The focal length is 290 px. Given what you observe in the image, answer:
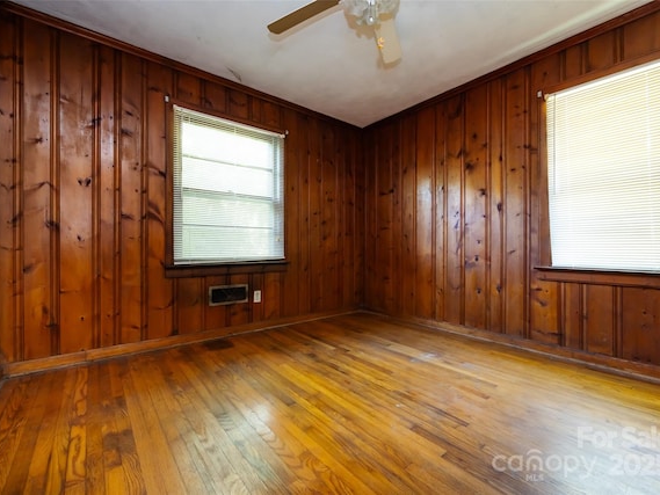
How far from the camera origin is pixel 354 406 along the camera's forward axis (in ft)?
5.40

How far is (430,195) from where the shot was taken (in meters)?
3.29

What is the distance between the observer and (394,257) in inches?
145

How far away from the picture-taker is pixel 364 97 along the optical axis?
324cm

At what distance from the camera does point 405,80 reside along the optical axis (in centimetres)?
289

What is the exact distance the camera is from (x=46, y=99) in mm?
2092

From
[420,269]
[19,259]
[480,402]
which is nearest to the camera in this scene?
[480,402]

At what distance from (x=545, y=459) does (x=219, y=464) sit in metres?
1.35

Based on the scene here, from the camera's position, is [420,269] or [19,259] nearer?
[19,259]

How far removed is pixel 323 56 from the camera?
2.52m

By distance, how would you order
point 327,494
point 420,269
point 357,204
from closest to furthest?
1. point 327,494
2. point 420,269
3. point 357,204

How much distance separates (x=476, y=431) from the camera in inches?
56.0

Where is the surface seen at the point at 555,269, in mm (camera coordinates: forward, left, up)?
(2405, -1814, -177)

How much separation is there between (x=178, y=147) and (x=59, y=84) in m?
0.85

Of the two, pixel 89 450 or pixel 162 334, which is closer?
pixel 89 450

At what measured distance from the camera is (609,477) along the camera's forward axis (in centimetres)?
115

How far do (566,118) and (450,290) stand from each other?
5.78 feet

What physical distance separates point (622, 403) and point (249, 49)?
3.48 m

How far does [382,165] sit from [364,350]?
93.3 inches

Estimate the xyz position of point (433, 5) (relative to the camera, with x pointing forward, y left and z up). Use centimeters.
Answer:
(196, -68, 160)

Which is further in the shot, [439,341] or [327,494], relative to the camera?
[439,341]

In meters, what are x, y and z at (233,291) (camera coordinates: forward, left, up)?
(2.93, 0.96, -0.44)

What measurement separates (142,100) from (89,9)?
0.61m
